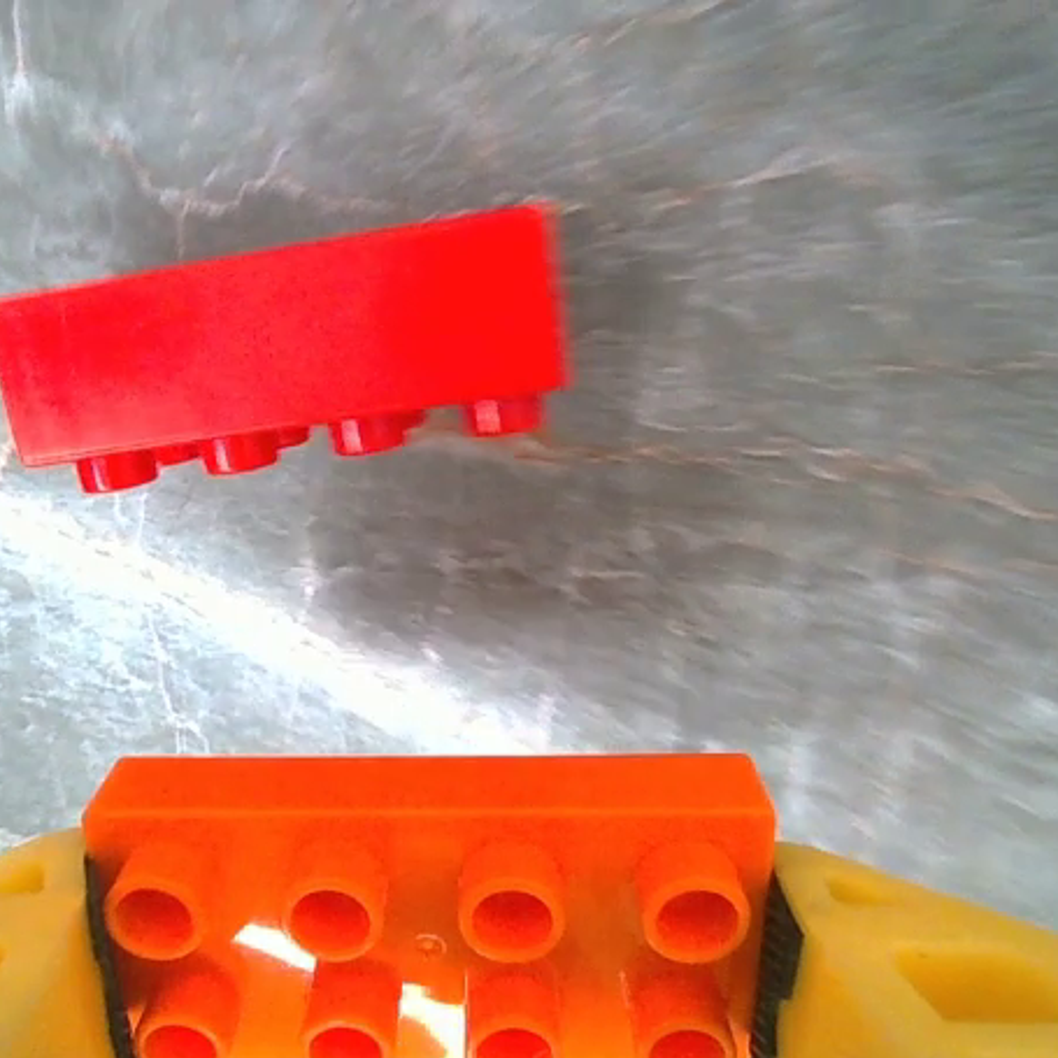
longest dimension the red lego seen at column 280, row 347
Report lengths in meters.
0.064m
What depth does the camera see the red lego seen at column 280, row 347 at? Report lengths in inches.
3.9in
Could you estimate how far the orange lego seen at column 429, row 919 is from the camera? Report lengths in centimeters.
8.3cm
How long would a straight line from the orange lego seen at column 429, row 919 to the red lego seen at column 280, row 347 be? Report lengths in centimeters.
6.0cm
